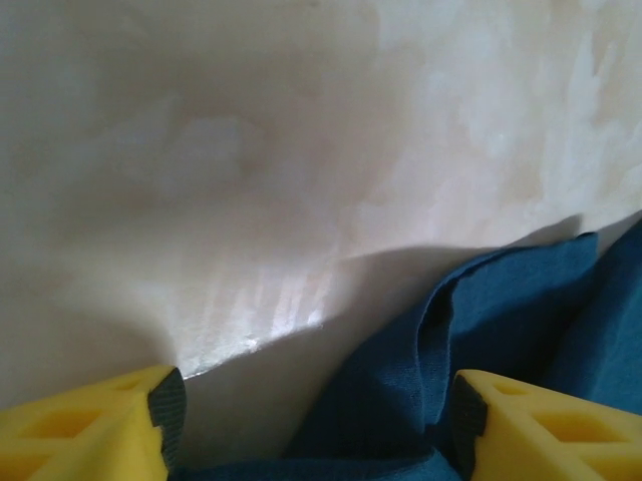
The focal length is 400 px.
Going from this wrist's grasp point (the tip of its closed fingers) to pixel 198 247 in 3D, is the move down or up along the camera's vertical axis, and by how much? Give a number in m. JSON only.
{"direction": "up", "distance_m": 0.034}

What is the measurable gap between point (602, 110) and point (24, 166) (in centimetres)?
17.1

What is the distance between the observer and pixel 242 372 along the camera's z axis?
10.6cm

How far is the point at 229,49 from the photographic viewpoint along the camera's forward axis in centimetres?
8.0

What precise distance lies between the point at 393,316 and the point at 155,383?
0.072 m

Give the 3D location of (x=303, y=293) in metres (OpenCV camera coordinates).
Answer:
(-0.003, 0.013, 0.107)

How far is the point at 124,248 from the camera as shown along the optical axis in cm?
8.3

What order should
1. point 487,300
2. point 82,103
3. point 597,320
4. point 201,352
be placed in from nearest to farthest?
point 82,103 → point 201,352 → point 487,300 → point 597,320

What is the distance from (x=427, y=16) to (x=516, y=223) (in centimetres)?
7.6

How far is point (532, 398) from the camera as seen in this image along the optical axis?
75 millimetres

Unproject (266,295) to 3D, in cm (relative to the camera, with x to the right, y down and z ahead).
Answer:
(-1.2, 1.3, 10.2)

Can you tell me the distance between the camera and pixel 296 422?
120mm

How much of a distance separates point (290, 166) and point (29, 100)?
0.052m

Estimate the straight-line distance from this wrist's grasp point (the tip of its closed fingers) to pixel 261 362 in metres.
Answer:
0.021

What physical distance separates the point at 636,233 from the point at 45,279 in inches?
8.37

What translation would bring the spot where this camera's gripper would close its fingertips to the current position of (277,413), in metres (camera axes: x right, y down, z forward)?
(-0.012, 0.016, 0.022)

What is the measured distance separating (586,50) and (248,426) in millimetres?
156

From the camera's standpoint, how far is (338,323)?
0.115m

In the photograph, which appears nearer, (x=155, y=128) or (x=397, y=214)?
(x=155, y=128)

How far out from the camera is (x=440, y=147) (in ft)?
0.366

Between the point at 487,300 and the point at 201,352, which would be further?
the point at 487,300

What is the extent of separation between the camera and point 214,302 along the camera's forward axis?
3.79 inches

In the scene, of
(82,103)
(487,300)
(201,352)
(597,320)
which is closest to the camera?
(82,103)

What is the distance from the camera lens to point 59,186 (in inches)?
2.95

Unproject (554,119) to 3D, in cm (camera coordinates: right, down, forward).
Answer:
(7.9, -4.1, 12.8)

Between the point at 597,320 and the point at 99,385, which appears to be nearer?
the point at 99,385

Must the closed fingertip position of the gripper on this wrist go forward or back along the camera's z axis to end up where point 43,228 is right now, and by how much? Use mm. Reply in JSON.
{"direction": "back", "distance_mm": 18}
